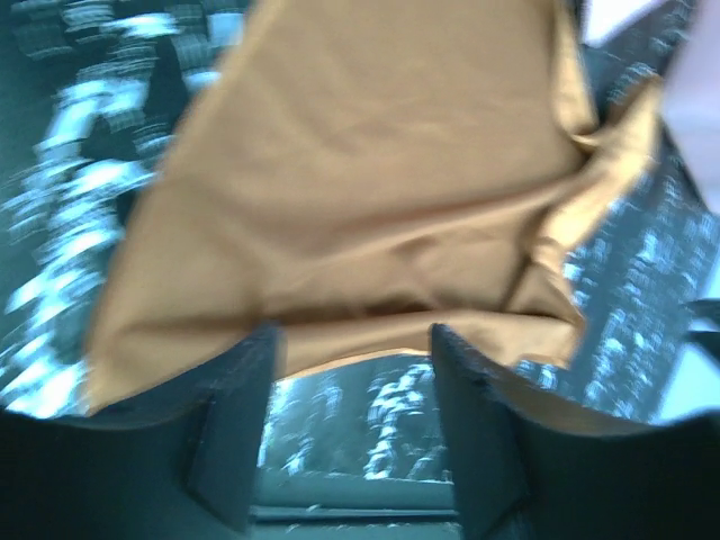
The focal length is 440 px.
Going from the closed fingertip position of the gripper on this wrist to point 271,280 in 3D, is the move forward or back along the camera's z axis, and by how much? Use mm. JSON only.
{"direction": "forward", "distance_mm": 134}

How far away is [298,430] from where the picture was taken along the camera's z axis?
32.2cm

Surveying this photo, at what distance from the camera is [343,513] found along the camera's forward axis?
37.0 cm

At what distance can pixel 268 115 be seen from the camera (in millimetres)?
258

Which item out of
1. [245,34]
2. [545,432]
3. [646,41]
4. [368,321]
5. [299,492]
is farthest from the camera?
[646,41]

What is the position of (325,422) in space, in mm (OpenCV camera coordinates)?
(-28, 113, 335)

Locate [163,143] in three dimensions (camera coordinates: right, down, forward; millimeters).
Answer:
(-105, -69, 230)

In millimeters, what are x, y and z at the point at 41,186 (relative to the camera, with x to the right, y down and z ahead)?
(-152, -42, 205)

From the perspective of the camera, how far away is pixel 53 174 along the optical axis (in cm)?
20.7

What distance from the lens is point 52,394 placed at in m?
0.23

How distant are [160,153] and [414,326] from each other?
0.674 feet

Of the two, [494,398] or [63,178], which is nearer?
[494,398]

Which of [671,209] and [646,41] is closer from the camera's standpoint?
[646,41]

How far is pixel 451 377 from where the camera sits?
0.379ft

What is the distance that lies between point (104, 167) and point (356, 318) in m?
0.19

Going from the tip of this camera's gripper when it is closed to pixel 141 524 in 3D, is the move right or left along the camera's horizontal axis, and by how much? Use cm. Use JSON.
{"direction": "left", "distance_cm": 2.9}

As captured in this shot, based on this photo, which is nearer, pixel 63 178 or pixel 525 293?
pixel 63 178

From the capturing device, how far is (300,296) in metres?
0.30

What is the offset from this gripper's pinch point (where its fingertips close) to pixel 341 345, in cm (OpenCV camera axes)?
(-1.1, 2.8, 14.0)

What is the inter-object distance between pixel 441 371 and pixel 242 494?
63 millimetres

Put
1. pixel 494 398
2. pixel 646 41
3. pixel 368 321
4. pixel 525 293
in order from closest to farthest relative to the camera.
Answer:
1. pixel 494 398
2. pixel 368 321
3. pixel 525 293
4. pixel 646 41

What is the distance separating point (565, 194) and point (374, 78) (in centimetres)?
24.4

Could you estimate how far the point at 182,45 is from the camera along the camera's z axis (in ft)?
0.74

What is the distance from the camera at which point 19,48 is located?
0.19 metres

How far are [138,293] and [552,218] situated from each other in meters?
0.36

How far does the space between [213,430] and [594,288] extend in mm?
536

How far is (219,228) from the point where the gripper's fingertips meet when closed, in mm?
142
